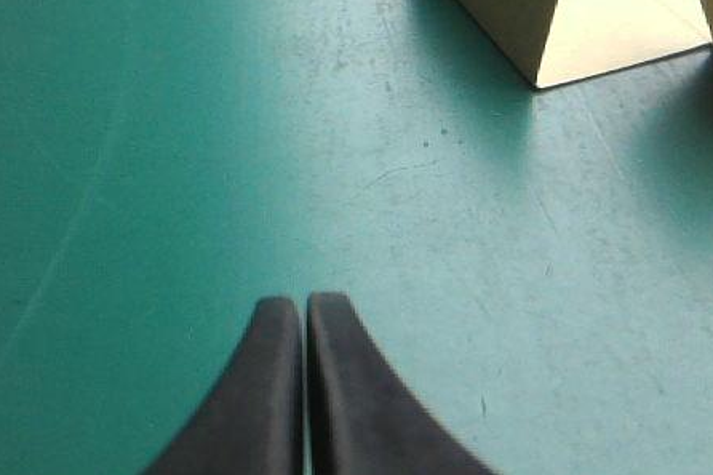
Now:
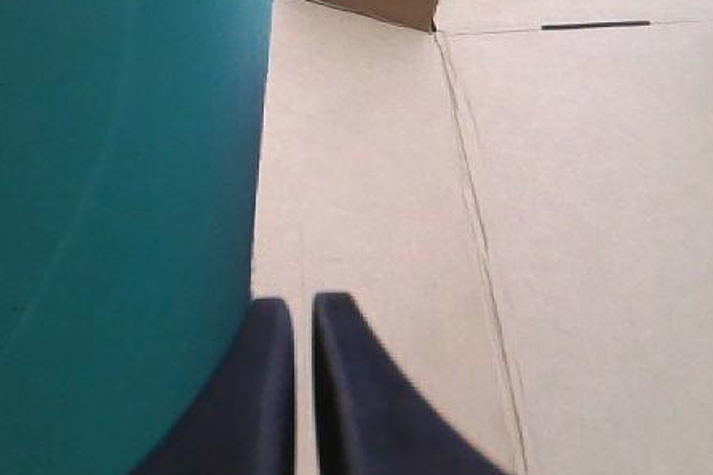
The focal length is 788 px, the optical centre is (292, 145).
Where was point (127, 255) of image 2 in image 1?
[135, 249]
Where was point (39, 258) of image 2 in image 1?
[46, 253]
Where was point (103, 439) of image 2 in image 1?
[113, 435]
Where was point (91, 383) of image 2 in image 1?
[101, 378]
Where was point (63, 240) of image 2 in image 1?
[70, 235]
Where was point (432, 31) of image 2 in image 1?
moved
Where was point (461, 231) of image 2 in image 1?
moved
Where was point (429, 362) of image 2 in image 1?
[442, 356]
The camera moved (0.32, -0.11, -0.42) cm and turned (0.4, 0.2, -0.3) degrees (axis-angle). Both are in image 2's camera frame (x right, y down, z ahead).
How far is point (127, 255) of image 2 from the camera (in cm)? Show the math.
Same point in image 1: (135, 249)
Lens distortion: small
Without the rotation = (135, 249) rotated by (-0.4, -0.2, 0.3) degrees = (131, 254)
Disparity in x = 131 - 127 = 4 px, too small to triangulate
Estimated depth ≈ 35.8 cm
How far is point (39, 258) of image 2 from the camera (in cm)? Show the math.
Same point in image 1: (46, 253)
Lens distortion: small
Without the rotation = (46, 253) rotated by (-0.4, -0.2, 0.3) degrees = (42, 257)
Disparity in x = 42 - 39 = 3 px, too small to triangulate
Estimated depth ≈ 36.0 cm
